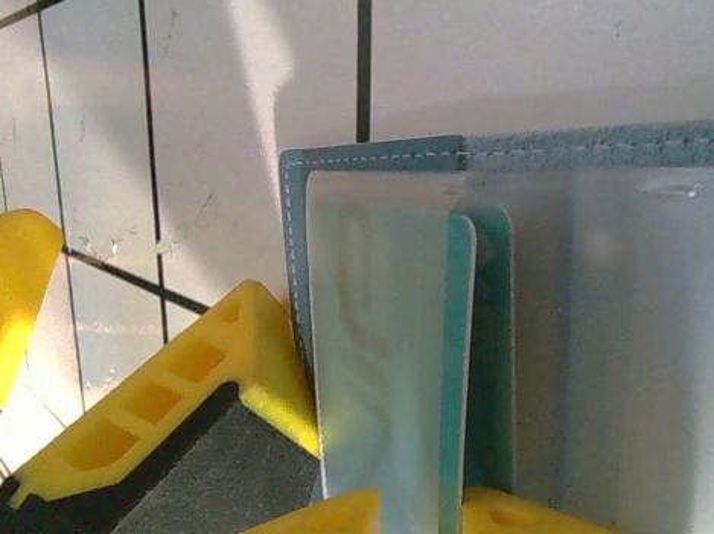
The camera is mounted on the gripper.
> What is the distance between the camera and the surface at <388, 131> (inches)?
~4 in.
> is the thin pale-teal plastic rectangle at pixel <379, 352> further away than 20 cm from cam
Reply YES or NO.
NO.
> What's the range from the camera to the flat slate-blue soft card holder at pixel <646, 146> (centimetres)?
~7 cm.
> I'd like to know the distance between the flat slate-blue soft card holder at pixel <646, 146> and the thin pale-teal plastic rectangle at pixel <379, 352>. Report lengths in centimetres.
~5 cm.
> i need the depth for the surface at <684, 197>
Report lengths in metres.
~0.07 m.
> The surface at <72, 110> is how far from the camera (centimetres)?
~24 cm.
